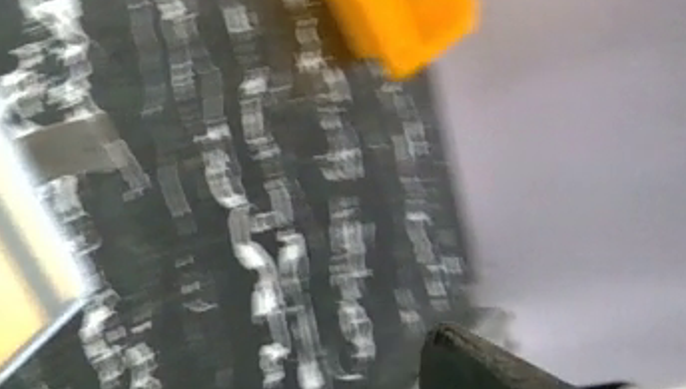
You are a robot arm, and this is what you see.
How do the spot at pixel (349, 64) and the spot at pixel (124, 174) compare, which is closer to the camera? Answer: The spot at pixel (124, 174)
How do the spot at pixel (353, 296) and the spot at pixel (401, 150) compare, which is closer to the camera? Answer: The spot at pixel (353, 296)
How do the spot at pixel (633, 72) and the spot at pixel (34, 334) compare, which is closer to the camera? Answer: The spot at pixel (34, 334)
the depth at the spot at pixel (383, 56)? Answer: 63.3 centimeters
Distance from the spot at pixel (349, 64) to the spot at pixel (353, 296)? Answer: 17.4 centimeters
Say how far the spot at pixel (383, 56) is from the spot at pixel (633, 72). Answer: 25.7 centimeters
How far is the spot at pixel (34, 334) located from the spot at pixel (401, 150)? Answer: 45.2 centimeters
